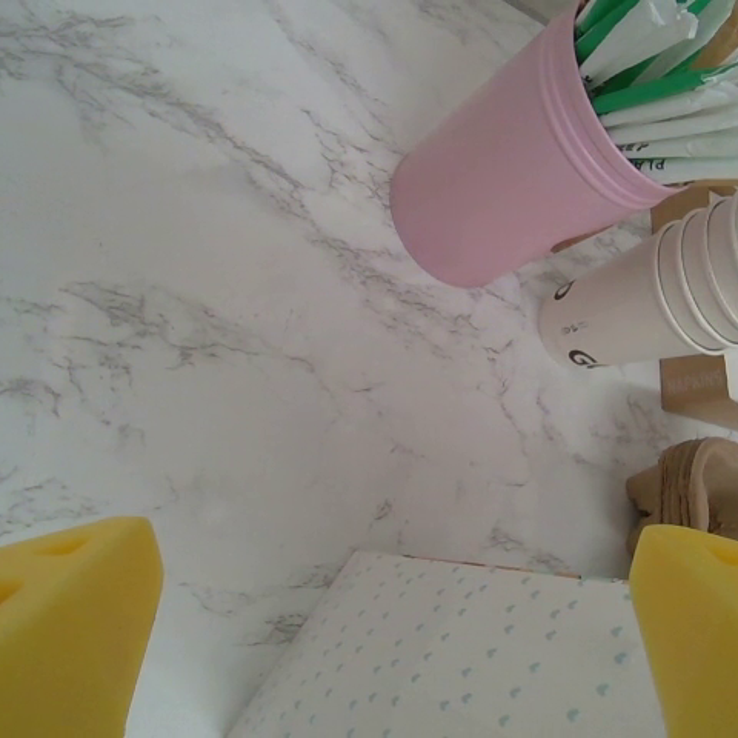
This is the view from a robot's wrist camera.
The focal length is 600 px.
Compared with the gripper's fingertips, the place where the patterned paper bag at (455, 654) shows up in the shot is lower.
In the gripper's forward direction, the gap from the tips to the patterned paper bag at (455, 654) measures 6 centimetres.
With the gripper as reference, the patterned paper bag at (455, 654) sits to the right.
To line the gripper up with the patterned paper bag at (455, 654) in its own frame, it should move 2 centimetres to the right and 11 centimetres down.
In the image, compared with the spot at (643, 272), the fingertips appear lower.
